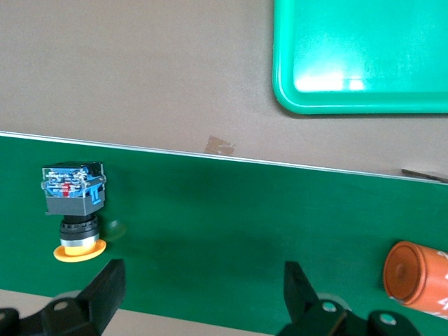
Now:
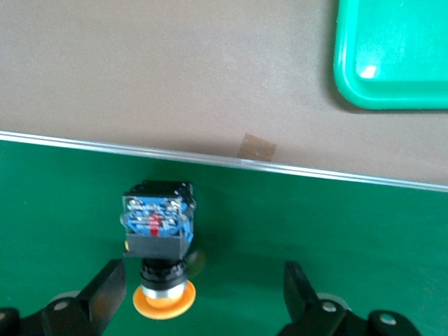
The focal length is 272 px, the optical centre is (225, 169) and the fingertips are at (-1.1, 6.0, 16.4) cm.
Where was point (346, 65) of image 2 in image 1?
[281, 79]
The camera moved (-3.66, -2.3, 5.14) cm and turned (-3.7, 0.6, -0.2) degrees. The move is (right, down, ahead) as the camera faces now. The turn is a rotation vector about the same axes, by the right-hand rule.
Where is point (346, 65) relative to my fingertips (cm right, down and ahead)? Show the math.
In image 1: (281, 79)
Lens distortion: small
Without the rotation = (281, 79) rotated by (3.7, -0.6, 0.2) degrees = (280, 59)
Disparity in x = 280 - 346 = -66 px
Pixels from centre = 280 - 225 = 55 px
Depth = (focal length · move right - pixels from centre · move ahead) / disparity = (272 · (-3.66) - 55 · 5.14) / (-66) = (-995.52 - 282.7) / (-66) = -1278.22 / (-66) = 19.4 cm
Right of the camera = (x - centre x) · depth / focal length = (346 - 225) · 19.4 / 272 = 8.6 cm
Down from the camera = (y - centre y) · depth / focal length = (65 - 169) · 19.4 / 272 = -7.4 cm
From the fingertips = (right, down, depth) - fingertips = (8.6, -7.4, 19.4) - (-1.1, 6.0, 16.4) = (9.7, -13.4, 3.0) cm
Between the fingers? no
